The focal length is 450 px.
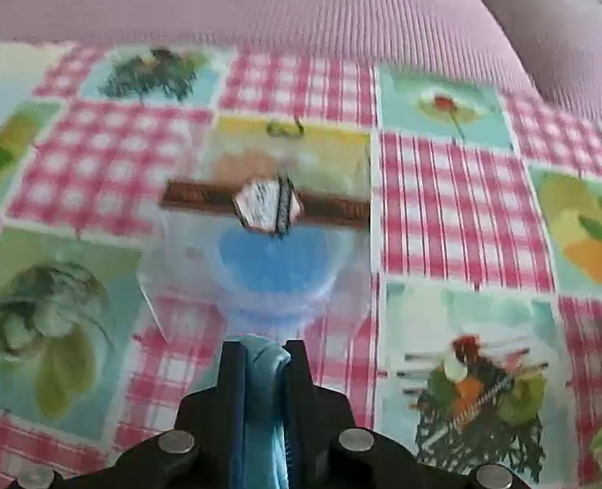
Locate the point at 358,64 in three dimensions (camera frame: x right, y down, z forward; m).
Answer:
(0.053, -0.160, 0.378)

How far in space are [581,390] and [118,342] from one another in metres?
0.27

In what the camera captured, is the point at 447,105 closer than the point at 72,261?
No

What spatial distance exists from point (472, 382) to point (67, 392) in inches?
8.35

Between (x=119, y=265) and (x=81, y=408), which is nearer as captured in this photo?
(x=81, y=408)

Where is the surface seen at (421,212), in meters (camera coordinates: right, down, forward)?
(0.079, -0.020, 0.287)

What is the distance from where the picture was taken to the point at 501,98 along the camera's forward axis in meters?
0.37

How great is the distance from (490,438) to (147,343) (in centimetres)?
18.7

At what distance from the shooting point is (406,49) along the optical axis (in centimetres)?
42.1

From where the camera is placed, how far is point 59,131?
0.984 ft

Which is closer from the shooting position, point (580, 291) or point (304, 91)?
point (580, 291)

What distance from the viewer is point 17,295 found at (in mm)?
224

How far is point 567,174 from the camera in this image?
0.33 meters

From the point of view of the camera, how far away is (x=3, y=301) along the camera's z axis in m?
0.22

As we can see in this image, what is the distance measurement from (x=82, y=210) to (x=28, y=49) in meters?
0.25

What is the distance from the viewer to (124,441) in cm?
18.8

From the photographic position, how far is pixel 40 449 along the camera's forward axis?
0.584 feet

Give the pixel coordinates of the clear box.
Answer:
[252,249]
